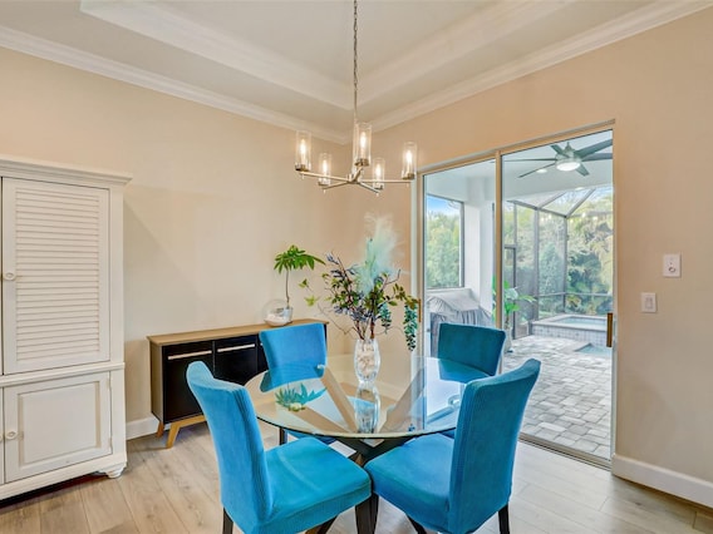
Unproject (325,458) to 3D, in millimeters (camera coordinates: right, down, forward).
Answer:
(-134, 853, 1694)

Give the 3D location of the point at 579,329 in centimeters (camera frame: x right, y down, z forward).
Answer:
(163, 45, 269)

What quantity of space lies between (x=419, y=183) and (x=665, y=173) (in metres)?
2.00

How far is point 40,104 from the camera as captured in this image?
8.97ft

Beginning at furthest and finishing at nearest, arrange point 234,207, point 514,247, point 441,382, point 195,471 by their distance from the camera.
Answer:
point 234,207 > point 514,247 > point 195,471 > point 441,382

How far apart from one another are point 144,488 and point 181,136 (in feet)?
8.71

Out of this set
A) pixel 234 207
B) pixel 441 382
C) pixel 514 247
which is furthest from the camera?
pixel 234 207

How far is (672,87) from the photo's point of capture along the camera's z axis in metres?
2.11

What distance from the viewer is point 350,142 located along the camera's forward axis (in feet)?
14.4

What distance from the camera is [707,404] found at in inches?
78.8

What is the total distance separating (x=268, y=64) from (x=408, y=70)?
1.16 meters

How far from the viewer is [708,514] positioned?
1927 millimetres

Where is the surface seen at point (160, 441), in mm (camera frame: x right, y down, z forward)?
(-1503, 1346, 2982)

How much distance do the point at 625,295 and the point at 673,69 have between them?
4.42ft

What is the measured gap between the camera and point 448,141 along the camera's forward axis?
3312mm

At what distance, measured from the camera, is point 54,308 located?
235 cm

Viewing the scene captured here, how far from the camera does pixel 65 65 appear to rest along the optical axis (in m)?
2.81

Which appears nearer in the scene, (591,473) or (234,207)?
(591,473)

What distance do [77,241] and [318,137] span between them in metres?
2.57

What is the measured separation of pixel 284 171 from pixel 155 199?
126 centimetres

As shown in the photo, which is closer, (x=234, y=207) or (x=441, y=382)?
(x=441, y=382)

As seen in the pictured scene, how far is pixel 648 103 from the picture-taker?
2197 mm

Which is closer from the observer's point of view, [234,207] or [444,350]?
[444,350]
